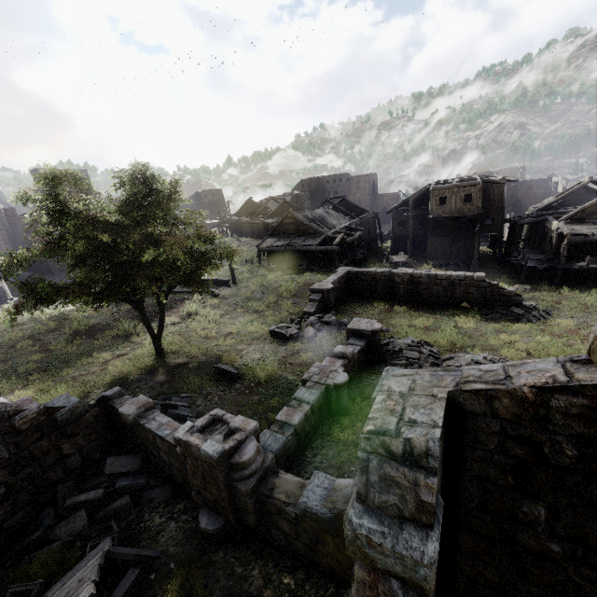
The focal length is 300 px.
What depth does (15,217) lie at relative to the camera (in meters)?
33.6

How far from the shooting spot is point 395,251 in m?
42.6

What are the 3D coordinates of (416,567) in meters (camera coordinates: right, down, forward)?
(1.04, 2.38, 2.64)

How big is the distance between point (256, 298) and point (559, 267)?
25.3m

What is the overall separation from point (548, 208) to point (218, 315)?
37460 millimetres

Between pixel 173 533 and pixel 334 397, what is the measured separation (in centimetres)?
623

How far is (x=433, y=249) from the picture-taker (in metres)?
35.9

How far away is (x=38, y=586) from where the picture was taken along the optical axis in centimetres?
612

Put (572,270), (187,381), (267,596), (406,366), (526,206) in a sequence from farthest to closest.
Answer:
(526,206), (572,270), (406,366), (187,381), (267,596)

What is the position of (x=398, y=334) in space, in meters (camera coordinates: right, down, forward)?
(5.62, 2.01, 16.73)

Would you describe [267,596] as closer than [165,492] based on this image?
Yes

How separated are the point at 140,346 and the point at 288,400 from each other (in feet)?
35.3

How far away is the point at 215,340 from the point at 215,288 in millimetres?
10054

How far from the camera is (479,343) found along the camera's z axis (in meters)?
16.5

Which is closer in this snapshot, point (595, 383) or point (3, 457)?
point (595, 383)

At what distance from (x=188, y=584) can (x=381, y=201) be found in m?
66.5

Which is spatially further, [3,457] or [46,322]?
[46,322]

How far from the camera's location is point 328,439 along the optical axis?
10.2m

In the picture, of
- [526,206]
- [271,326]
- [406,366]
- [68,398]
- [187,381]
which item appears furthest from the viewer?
[526,206]

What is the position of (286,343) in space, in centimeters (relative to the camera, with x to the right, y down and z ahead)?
(-68, 264, 1739)

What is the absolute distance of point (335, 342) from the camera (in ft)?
55.2

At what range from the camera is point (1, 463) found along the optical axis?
7.11 metres

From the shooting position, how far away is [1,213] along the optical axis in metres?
32.1
